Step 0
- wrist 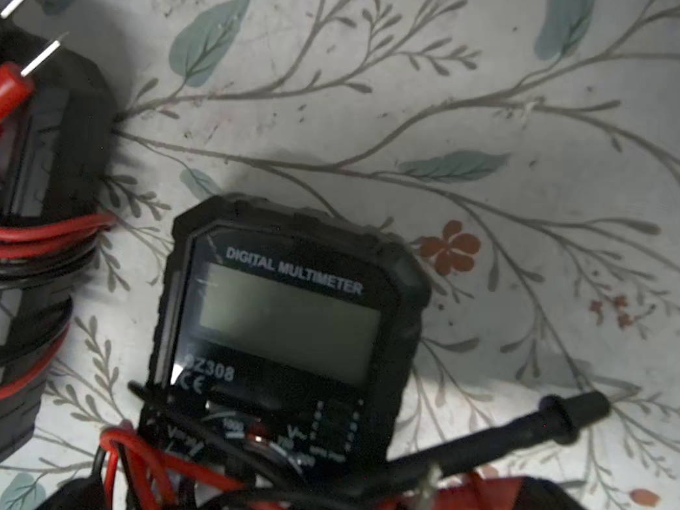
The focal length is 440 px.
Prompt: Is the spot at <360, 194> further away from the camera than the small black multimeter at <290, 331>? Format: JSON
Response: {"value": true}

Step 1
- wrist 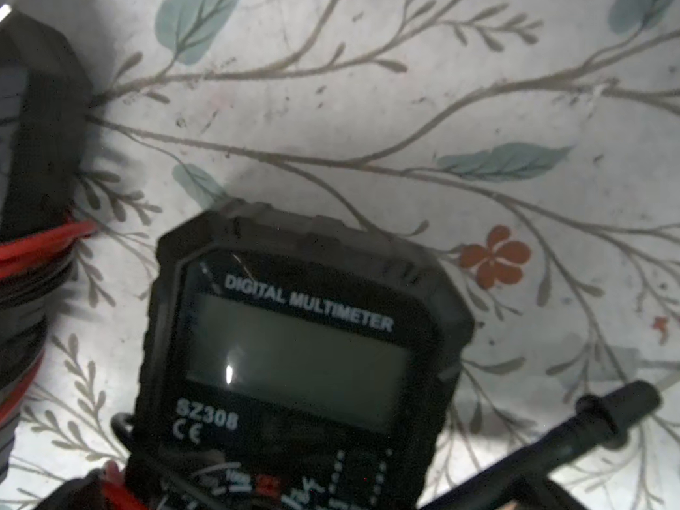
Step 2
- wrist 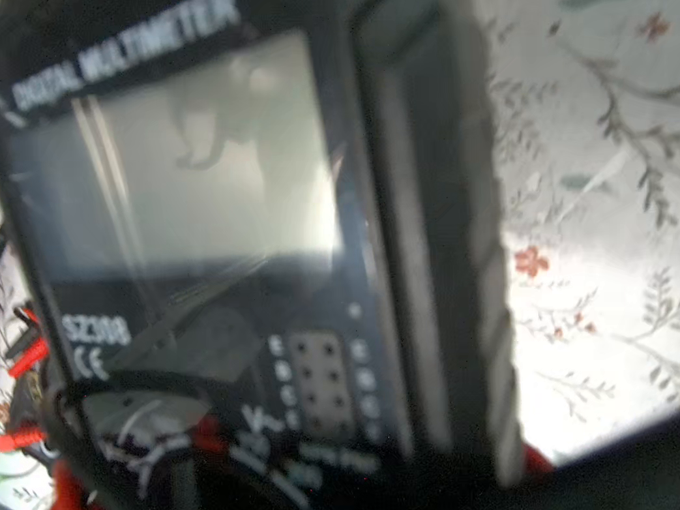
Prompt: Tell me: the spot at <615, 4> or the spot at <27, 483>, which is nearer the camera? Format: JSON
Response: {"value": "spot at <615, 4>"}

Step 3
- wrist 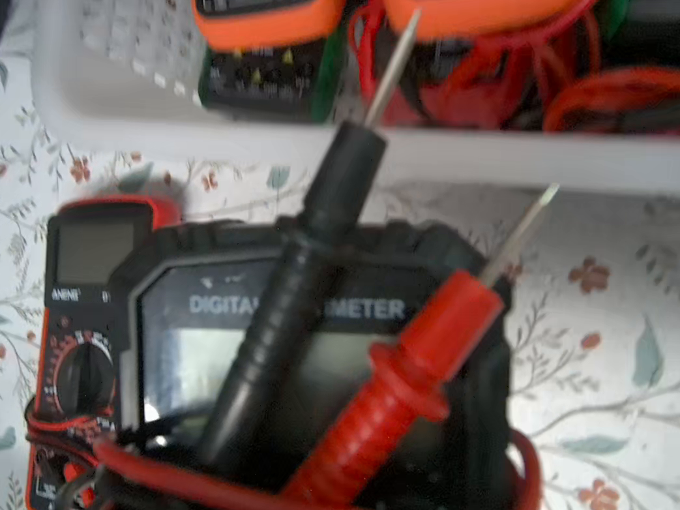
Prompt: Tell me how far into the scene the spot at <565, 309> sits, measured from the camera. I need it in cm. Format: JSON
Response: {"value_cm": 22.6}

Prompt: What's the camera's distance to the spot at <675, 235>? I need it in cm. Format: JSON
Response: {"value_cm": 21.8}

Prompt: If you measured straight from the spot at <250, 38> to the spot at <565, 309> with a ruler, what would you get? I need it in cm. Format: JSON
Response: {"value_cm": 20.0}

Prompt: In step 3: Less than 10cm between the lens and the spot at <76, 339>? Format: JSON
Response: {"value": false}

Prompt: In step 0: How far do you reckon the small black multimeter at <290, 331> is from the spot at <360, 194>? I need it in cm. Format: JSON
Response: {"value_cm": 4.4}

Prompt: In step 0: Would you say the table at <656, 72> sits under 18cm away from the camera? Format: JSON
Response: {"value": true}

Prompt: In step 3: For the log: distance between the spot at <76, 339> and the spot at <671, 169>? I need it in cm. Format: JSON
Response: {"value_cm": 29.2}

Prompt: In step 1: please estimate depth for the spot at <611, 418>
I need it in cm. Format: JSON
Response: {"value_cm": 10.8}

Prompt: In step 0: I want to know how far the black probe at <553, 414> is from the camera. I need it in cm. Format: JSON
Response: {"value_cm": 12.3}

